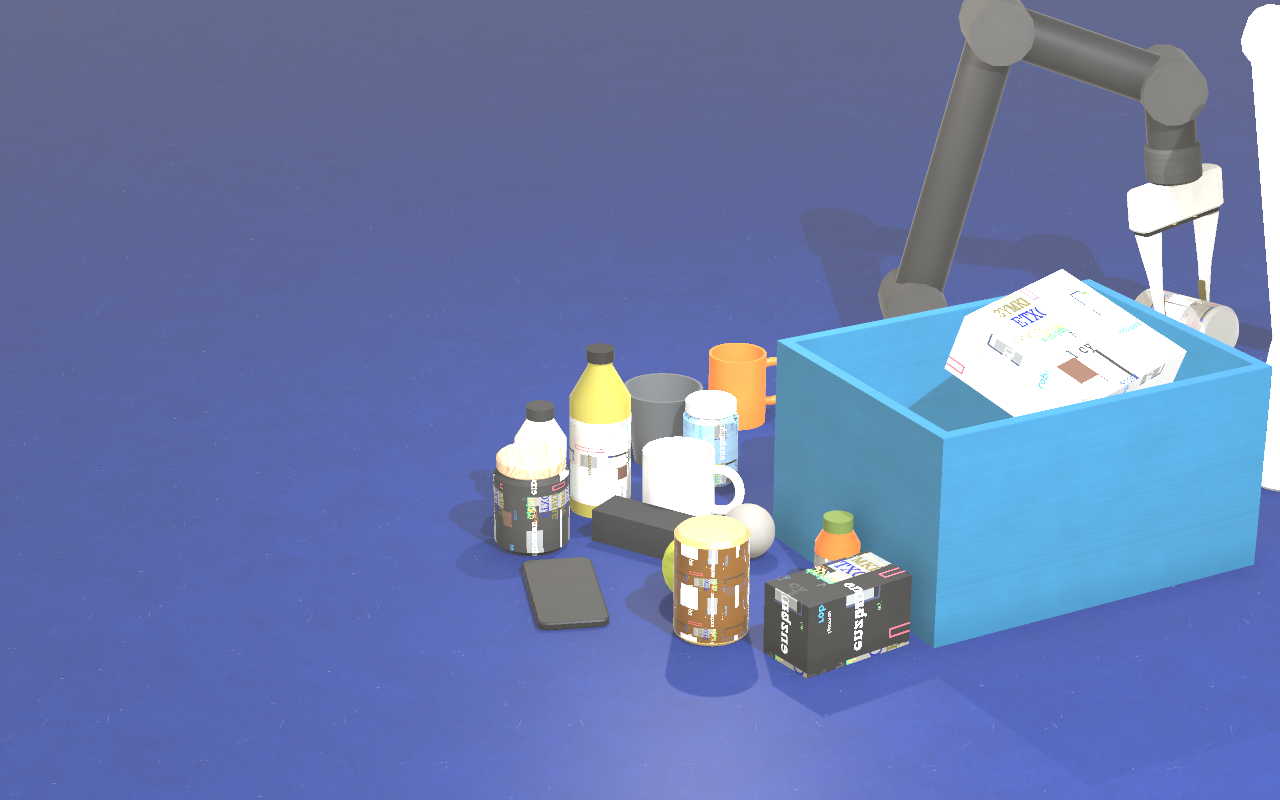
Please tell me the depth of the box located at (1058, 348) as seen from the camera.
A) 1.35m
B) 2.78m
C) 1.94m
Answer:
B
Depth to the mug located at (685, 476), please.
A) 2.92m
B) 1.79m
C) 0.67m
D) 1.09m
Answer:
A
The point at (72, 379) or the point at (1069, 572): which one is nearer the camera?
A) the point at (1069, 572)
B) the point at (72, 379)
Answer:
A
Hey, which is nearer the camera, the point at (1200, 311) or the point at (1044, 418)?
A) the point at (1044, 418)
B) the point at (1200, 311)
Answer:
A
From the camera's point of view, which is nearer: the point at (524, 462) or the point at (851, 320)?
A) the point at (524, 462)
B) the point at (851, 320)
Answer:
A
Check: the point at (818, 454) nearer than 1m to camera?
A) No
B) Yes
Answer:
A
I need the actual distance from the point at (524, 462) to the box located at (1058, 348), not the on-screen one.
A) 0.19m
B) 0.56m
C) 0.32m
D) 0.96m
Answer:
B
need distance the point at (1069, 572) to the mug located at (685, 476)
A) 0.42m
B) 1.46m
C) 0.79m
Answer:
A
